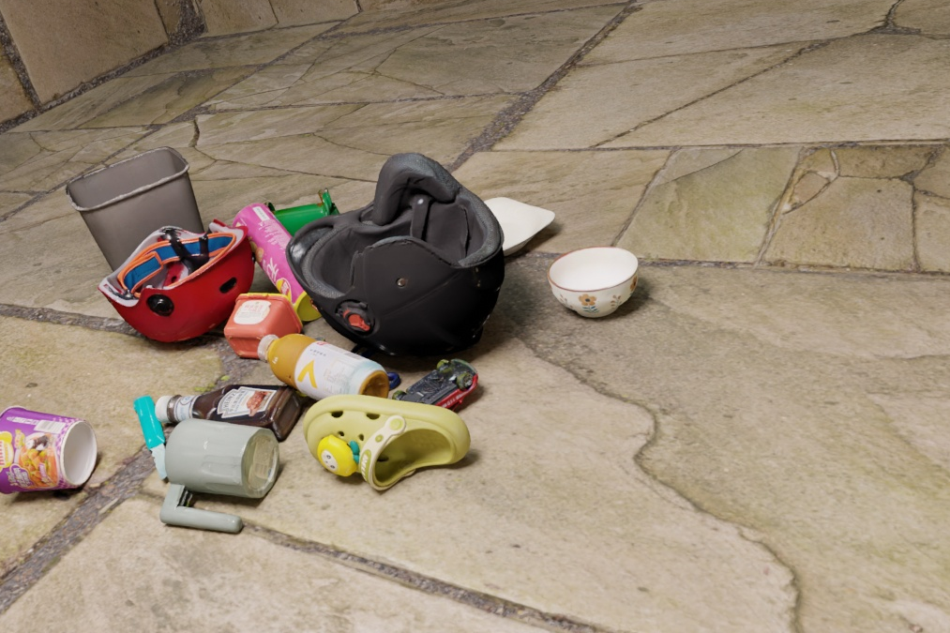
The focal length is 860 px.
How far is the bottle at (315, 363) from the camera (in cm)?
103.4
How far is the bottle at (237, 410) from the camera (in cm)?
109.4
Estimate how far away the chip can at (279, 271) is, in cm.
131.6
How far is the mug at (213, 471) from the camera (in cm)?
96.5
